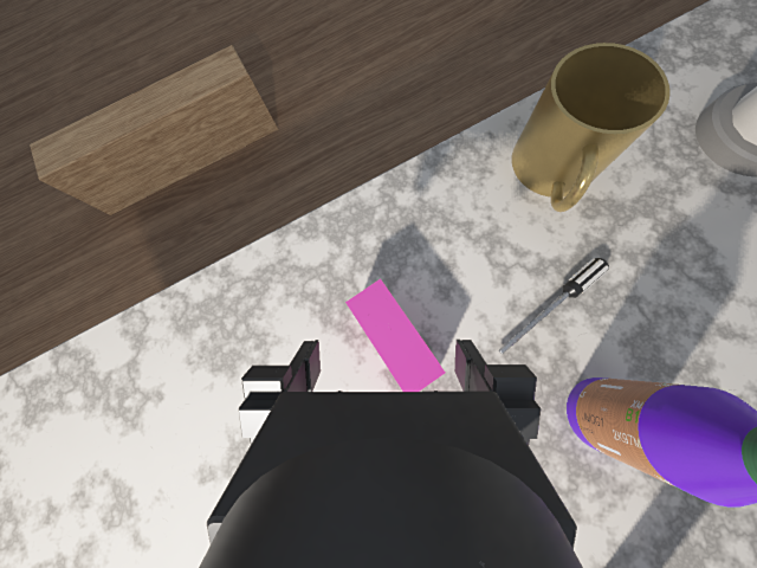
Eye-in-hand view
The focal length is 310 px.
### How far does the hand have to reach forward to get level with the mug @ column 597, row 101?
approximately 15.7 centimeters

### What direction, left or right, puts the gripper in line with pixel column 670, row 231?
right

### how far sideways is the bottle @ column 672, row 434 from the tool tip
right by 14.6 centimeters

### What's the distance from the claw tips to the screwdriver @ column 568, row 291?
approximately 19.0 centimeters

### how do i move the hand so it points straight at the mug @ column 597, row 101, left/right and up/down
right by 18.6 centimeters and up by 16.9 centimeters

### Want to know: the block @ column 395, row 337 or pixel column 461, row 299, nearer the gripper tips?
the block @ column 395, row 337

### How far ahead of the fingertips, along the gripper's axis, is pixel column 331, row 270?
approximately 14.2 centimeters

